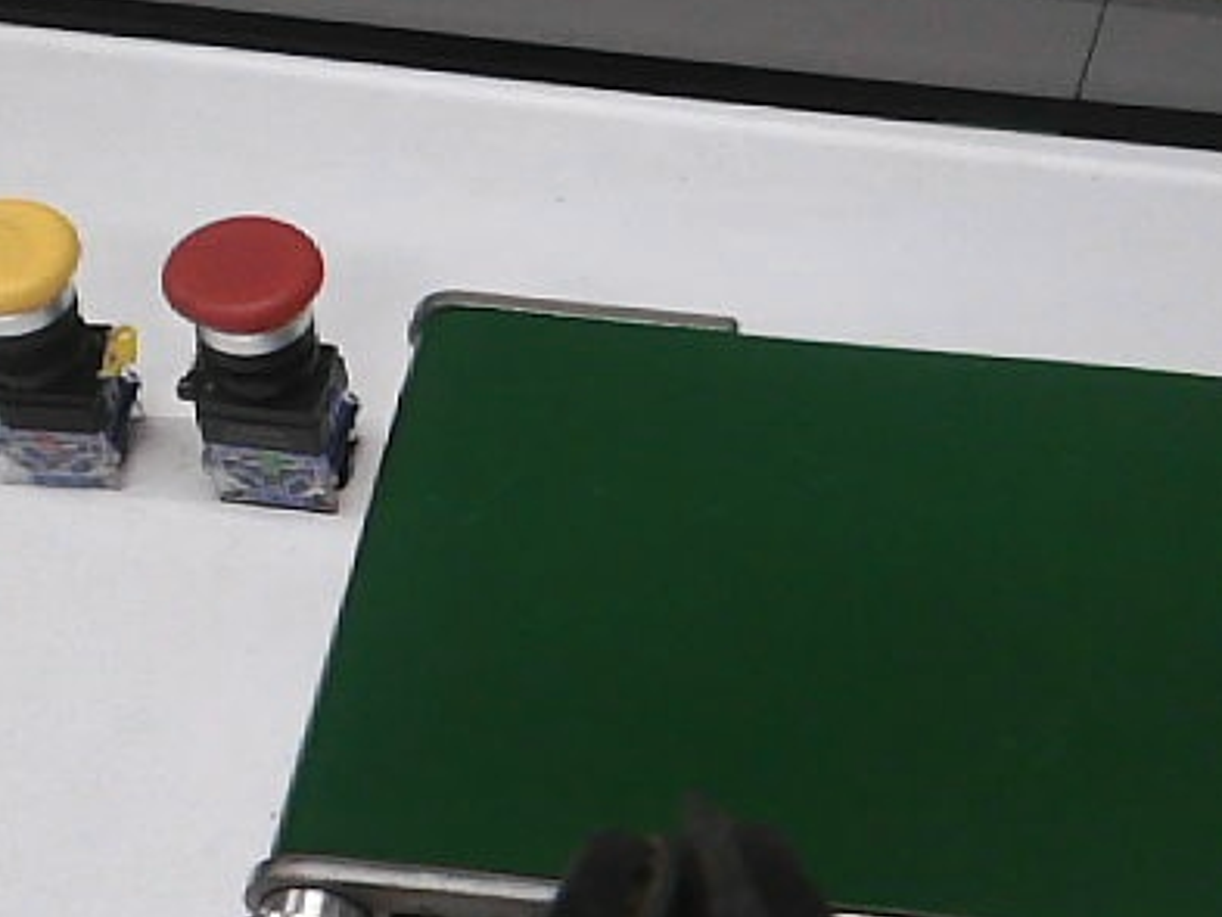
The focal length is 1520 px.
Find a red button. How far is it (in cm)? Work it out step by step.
Pixel: (244, 275)
Edge pixels: (163, 275), (321, 275)
Size in the image = 321 - 163 = 158 px
Real size ≈ 3.7 cm
Depth = focal length * real size / size in the image = 1520 * 3.7 / 158 = 35.6 cm
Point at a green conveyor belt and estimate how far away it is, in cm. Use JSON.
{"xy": [1189, 663], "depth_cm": 31.8}
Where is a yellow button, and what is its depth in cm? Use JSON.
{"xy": [1, 259], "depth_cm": 37.0}
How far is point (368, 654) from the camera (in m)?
0.313
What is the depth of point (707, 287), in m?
0.484
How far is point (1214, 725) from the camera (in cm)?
30.9
